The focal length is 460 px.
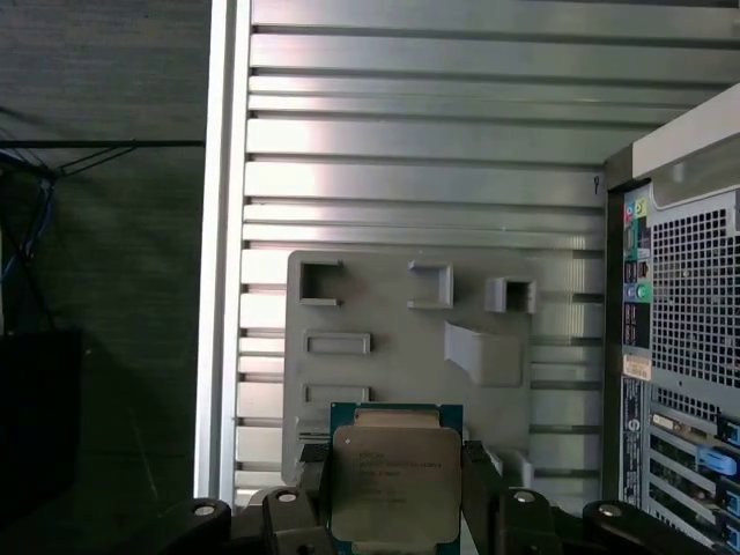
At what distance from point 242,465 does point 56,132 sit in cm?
130.9

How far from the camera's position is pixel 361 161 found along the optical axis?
1.378ft

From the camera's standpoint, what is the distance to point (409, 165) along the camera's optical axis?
0.419 metres

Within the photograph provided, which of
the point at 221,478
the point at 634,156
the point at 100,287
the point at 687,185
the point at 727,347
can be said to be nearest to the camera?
the point at 727,347

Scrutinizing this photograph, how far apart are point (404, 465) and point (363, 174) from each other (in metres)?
0.311

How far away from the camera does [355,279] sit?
40.8 cm

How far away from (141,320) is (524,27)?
1.185 m

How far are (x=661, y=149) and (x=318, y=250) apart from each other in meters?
0.279

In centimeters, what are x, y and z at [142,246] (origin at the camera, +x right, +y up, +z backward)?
(-62.6, 9.9, -127.1)

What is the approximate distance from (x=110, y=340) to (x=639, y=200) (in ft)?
4.269

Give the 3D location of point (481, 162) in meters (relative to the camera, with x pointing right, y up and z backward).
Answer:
(0.104, 0.110, -0.420)

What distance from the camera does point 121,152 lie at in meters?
1.222

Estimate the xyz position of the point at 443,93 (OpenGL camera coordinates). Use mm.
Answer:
(70, 174, -420)

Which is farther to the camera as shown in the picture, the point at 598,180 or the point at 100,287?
the point at 100,287

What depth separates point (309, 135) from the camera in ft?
1.374

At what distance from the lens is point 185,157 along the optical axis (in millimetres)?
1280

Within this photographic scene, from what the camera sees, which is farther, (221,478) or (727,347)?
(221,478)

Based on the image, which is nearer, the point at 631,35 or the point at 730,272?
the point at 730,272

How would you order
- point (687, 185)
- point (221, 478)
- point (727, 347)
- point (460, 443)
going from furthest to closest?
point (221, 478), point (687, 185), point (727, 347), point (460, 443)

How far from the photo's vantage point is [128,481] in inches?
48.69

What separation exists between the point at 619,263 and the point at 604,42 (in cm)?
20.8

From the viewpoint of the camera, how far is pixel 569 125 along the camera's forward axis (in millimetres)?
420

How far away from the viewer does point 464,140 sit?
41.9 cm
